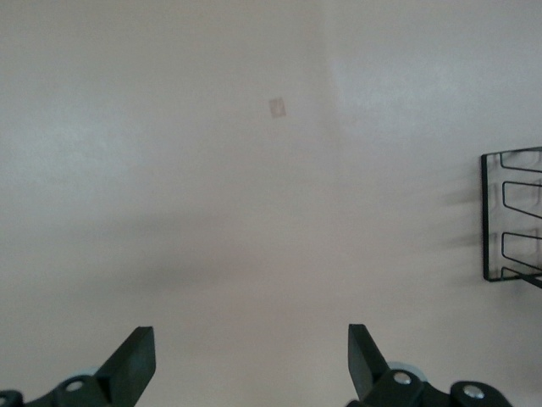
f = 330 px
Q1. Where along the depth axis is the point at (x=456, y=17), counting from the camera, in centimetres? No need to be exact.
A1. 52

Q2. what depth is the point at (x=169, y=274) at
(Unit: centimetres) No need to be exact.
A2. 58

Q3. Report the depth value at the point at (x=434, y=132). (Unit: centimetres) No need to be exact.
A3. 55

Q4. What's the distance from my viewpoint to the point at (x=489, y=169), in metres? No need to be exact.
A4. 0.55

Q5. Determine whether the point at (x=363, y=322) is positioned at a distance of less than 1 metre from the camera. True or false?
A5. true

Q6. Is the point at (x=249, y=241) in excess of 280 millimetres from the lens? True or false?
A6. true

